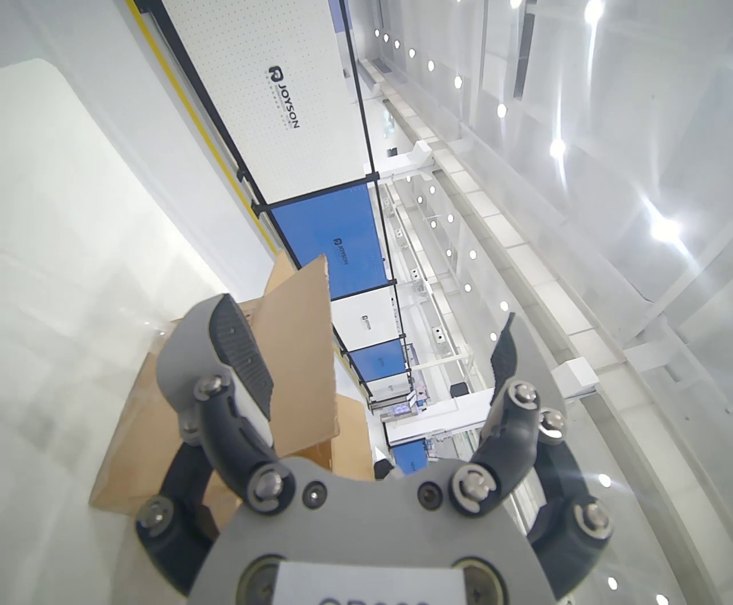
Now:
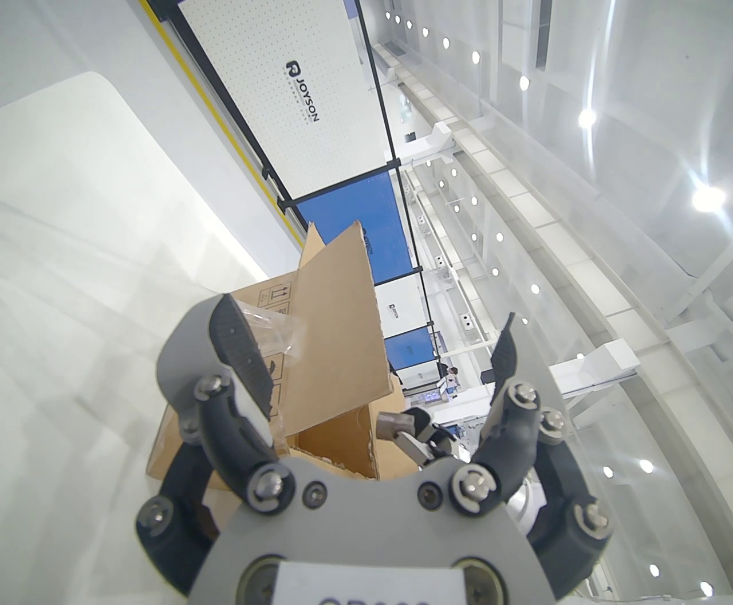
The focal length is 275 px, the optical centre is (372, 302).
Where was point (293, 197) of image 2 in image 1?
[268, 202]
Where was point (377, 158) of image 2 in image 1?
[357, 170]
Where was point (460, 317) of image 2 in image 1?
[432, 330]
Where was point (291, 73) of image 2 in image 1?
[273, 78]
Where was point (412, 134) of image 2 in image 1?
[394, 149]
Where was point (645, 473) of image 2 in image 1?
[603, 487]
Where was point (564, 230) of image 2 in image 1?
[532, 252]
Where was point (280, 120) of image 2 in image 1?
[259, 124]
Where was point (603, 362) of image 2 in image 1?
[565, 379]
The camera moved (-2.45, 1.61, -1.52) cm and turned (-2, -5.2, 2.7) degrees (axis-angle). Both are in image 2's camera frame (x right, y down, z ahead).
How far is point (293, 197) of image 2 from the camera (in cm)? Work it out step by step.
In image 1: (268, 202)
Lens distortion: small
Corrected for the turn = (268, 202) rotated by (2, 5.2, -2.7) degrees = (290, 199)
Disparity in x = 290 - 293 = -3 px, too small to triangulate
Estimated depth ~ 255.5 cm
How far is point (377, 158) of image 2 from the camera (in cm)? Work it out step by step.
In image 1: (357, 170)
Lens distortion: small
Corrected for the turn = (357, 170) rotated by (2, 5.2, -2.7) degrees = (375, 159)
Disparity in x = 375 - 377 = -2 px, too small to triangulate
Estimated depth ~ 240.5 cm
